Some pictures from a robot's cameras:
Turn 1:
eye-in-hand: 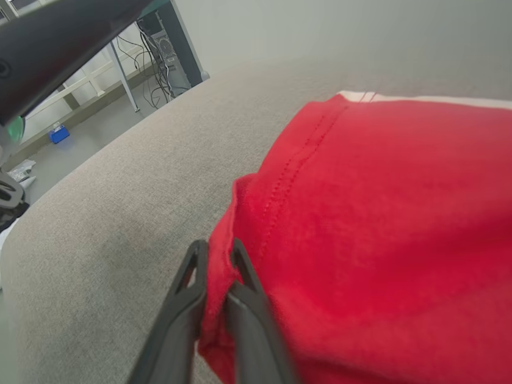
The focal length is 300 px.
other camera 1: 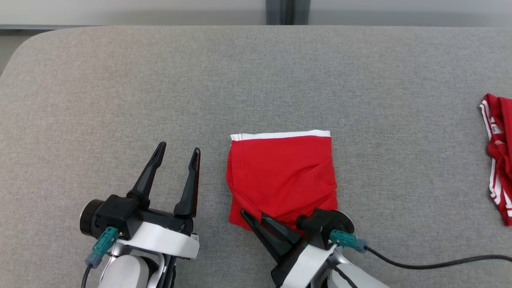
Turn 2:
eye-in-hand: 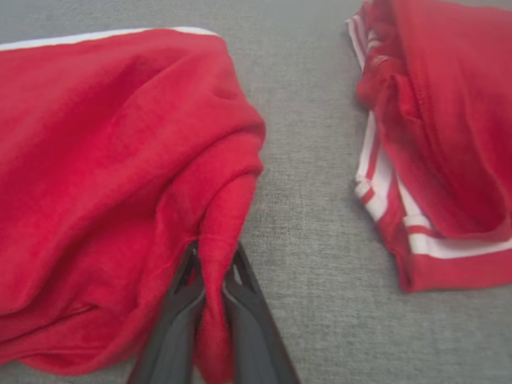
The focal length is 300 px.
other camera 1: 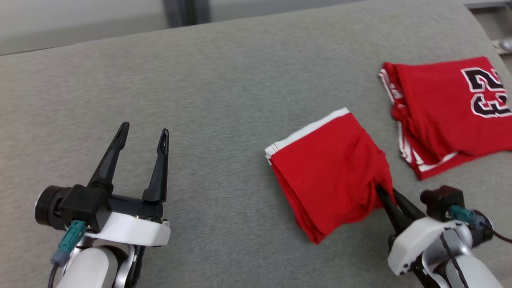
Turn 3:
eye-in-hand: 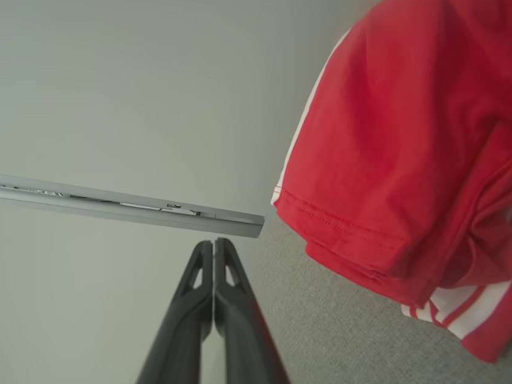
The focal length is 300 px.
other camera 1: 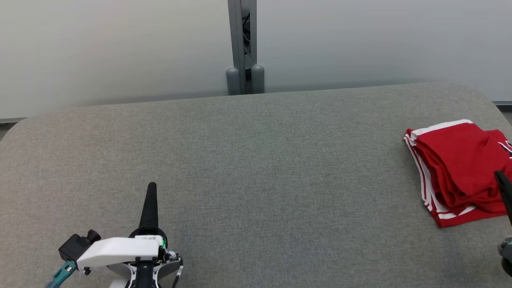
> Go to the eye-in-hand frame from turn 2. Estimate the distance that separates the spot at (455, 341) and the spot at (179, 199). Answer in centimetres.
That's roughly 11.7 cm.
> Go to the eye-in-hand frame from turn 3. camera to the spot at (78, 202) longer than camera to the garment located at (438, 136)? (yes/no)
Yes
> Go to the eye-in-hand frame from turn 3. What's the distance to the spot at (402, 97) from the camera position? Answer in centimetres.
15.5 cm or so.
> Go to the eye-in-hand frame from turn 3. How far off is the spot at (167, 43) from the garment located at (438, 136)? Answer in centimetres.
It's about 56.3 cm.
